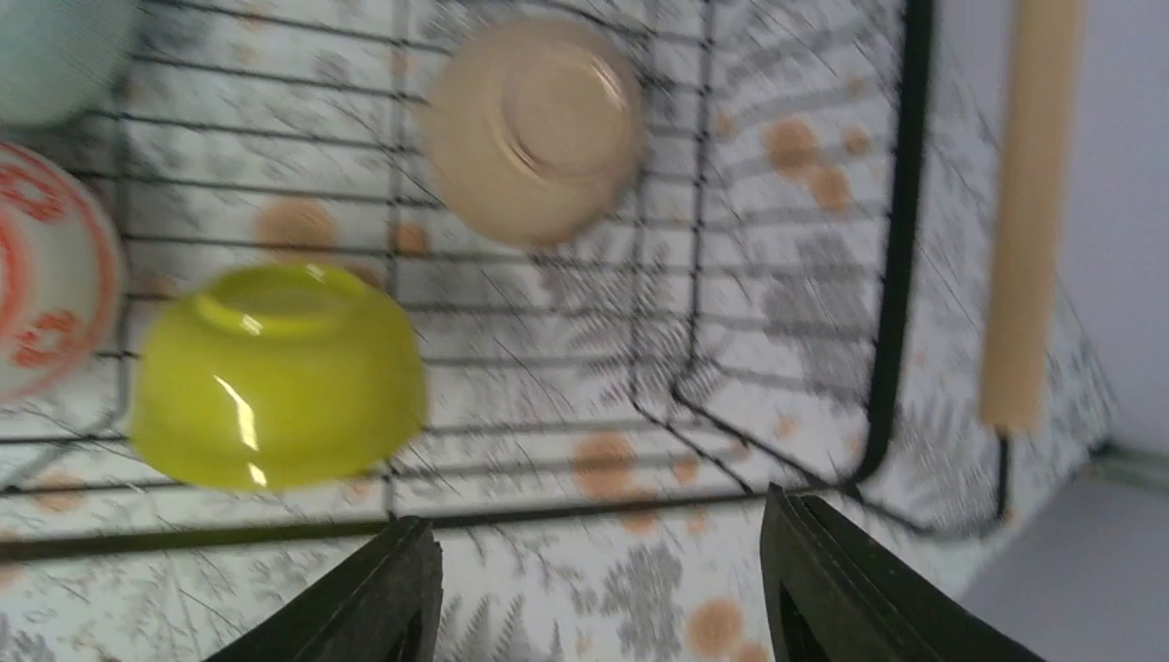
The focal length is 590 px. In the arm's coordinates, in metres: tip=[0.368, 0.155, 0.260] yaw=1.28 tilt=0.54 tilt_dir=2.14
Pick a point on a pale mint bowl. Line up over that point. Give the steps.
Pale mint bowl: at (66, 37)
Spot straight below the gripper: (443, 380)
Error right in the picture ≈ -0.144 m
Error up in the picture ≈ 0.146 m
Picture right, in the arm's axes = (cos(yaw), sin(yaw)) = (cos(1.28), sin(1.28)) = (0.287, 0.958)
Picture up, in the arm's axes = (-sin(yaw), cos(yaw)) = (-0.958, 0.287)
Move = error right · picture right + error up · picture up = -0.144 · (0.287, 0.958) + 0.146 · (-0.958, 0.287) = (-0.181, -0.096) m
Target = tip + move = (0.368, 0.155) + (-0.181, -0.096) = (0.187, 0.059) m
Length of the move = √((-0.181)² + (-0.096)²) = 0.205 m
Lined up to begin with (within 0.02 m)? 0.205 ≥ 0.02, so no
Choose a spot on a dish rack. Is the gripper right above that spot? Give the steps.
Dish rack: at (667, 366)
Spot straight below the gripper: (443, 380)
Error right in the picture ≈ 0.138 m
Error up in the picture ≈ 0.002 m
Picture right, in the arm's axes = (cos(yaw), sin(yaw)) = (cos(1.28), sin(1.28)) = (0.287, 0.958)
Picture up, in the arm's axes = (-sin(yaw), cos(yaw)) = (-0.958, 0.287)
Move = error right · picture right + error up · picture up = 0.138 · (0.287, 0.958) + 0.002 · (-0.958, 0.287) = (0.038, 0.133) m
Target = tip + move = (0.368, 0.155) + (0.038, 0.133) = (0.406, 0.288) m
Length of the move = √(0.038² + 0.133²) = 0.138 m
Lined up (within 0.02 m)? 0.138 ≥ 0.02, so no
